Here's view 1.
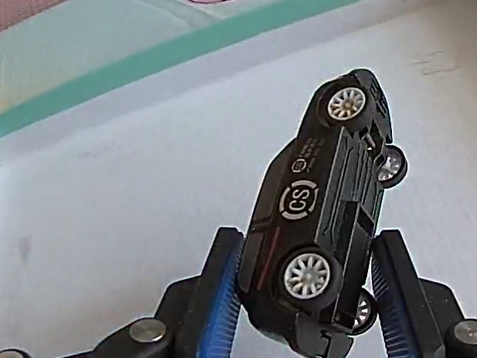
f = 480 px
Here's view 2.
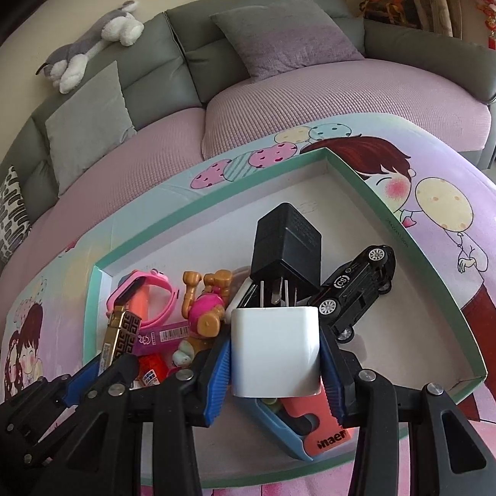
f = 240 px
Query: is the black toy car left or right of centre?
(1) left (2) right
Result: (2)
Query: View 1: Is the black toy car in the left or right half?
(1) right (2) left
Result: (1)
